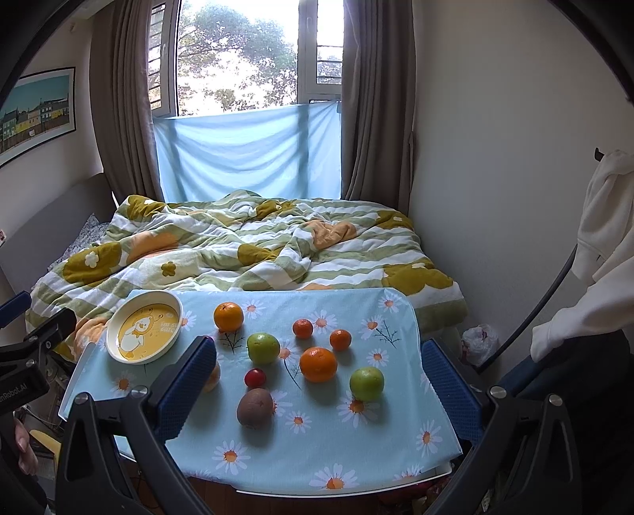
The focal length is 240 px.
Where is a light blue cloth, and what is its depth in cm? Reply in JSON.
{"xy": [285, 152], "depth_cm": 147.8}
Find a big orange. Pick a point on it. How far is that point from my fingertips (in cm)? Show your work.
Where the fingertips would meet: at (319, 338), depth ≈ 12.9 cm
Big orange: at (317, 363), depth ≈ 34.3 cm
Forward = object depth - fingertip depth = 34.3 - 12.9 = 21.4 cm
Right of the fingertips ≈ -0.1 cm
Down from the fingertips ≈ 10.1 cm
Straight-line distance = √(forward² + right² + down²) = √(21.4² + (-0.1)² + 10.1²) = 23.7 cm
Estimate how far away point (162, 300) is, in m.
0.471
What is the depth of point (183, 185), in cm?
151.5
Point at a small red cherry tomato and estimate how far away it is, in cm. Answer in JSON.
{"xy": [256, 378], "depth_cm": 34.2}
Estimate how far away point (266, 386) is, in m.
0.354
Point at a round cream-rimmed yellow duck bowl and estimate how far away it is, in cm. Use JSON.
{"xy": [144, 328], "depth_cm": 41.6}
